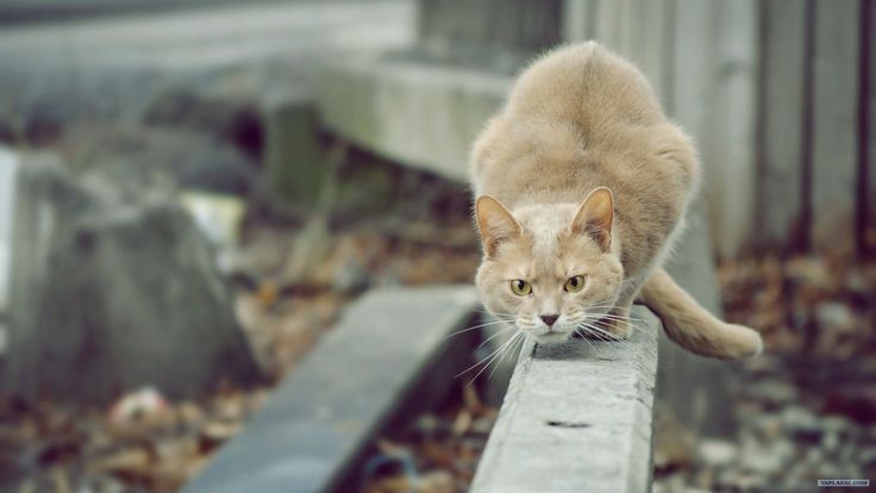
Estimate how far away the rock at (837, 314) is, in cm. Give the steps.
Endpoints: (816, 313), (854, 316)
Actual span ≈ 15.4 cm
Span in the image = √((854 - 816)² + (316 - 313)²) = 38 px
Focal length ≈ 1360 px
Depth = focal length × actual span / span in the image = 1360 × 15.4 / 38 = 551.2 cm
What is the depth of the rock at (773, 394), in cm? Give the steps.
Endpoints: (742, 389), (798, 395)
Actual span ≈ 20.8 cm
Span in the image = √((798 - 742)² + (395 - 389)²) = 56 px
Depth = focal length × actual span / span in the image = 1360 × 20.8 / 56 = 505.1 cm
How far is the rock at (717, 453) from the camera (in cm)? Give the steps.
Endpoints: (697, 452), (737, 452)
Actual span ≈ 13.4 cm
Span in the image = 737 - 697 = 40 px
Depth = focal length × actual span / span in the image = 1360 × 13.4 / 40 = 455.6 cm
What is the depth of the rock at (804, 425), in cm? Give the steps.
Endpoints: (783, 426), (820, 426)
Actual span ≈ 13.1 cm
Span in the image = 820 - 783 = 37 px
Depth = focal length × actual span / span in the image = 1360 × 13.1 / 37 = 481.5 cm
